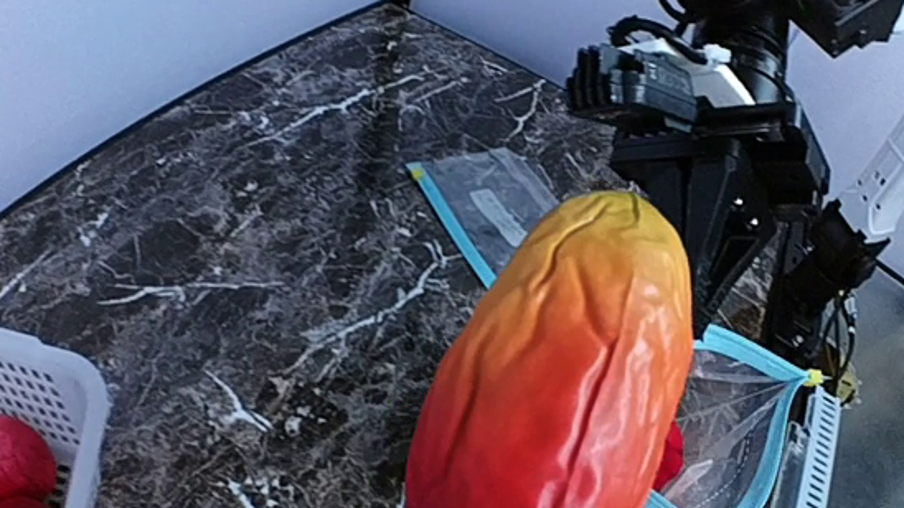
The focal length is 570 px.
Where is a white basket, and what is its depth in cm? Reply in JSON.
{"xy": [42, 383], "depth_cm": 27.0}
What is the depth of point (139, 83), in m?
0.546
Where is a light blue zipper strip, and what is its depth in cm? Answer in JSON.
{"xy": [426, 180], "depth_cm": 59.8}
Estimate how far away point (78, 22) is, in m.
0.425
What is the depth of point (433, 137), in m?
0.653
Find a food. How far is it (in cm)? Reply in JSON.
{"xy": [551, 403], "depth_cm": 8.7}
